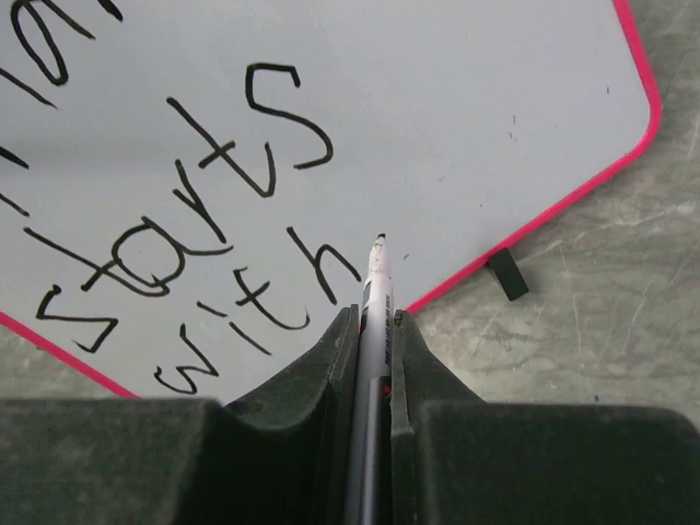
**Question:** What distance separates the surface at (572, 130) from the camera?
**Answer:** Roughly 24.2 cm from the viewpoint.

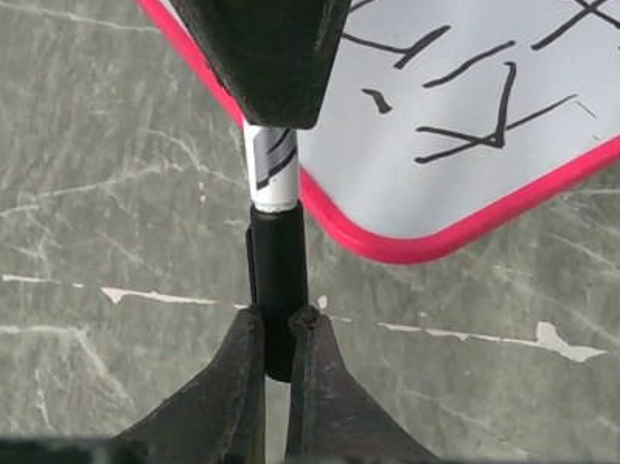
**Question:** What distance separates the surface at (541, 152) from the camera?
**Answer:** Roughly 21.1 cm from the viewpoint.

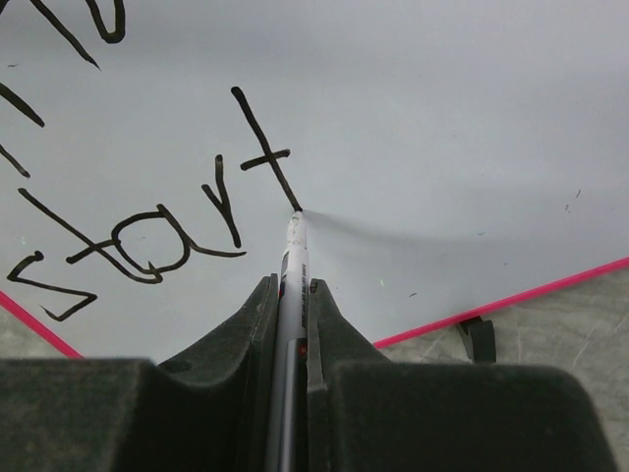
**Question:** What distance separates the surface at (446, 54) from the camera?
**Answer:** Roughly 15.4 cm from the viewpoint.

